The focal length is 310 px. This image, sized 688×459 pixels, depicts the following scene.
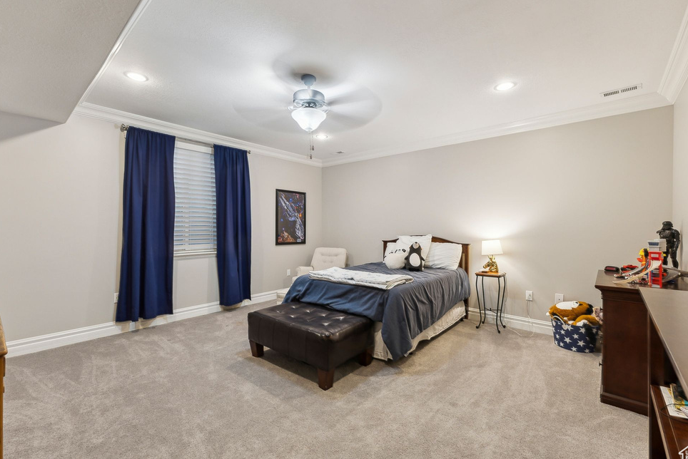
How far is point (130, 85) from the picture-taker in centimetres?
280

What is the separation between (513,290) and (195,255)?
414 cm

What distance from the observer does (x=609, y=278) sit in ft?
7.92

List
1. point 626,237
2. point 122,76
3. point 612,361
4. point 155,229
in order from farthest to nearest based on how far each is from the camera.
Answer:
1. point 155,229
2. point 626,237
3. point 122,76
4. point 612,361

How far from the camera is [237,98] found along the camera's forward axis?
3048 mm

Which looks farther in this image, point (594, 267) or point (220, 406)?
point (594, 267)

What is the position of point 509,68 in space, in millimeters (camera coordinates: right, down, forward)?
(1323, -1286, 2483)

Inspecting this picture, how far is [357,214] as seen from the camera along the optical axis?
17.7 feet

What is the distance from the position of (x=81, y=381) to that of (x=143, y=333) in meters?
1.12

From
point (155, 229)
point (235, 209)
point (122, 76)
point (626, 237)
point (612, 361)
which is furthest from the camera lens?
point (235, 209)

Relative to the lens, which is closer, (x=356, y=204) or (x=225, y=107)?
(x=225, y=107)

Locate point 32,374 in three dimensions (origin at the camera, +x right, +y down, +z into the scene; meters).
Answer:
(-2.56, 1.19, 2.55)

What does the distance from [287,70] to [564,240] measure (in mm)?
3380

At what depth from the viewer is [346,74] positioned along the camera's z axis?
2.59 m

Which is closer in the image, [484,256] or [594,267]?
[594,267]

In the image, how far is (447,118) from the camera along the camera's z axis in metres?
3.62

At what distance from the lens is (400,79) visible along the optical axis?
2.67m

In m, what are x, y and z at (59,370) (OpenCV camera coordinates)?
(-2.41, 1.20, 2.63)

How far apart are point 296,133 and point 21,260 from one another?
3.18m

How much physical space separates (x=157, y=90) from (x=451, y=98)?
9.18ft

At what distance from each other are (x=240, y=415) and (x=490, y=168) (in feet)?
12.4

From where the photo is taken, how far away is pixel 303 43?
7.09 feet

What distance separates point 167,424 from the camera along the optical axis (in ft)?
6.30
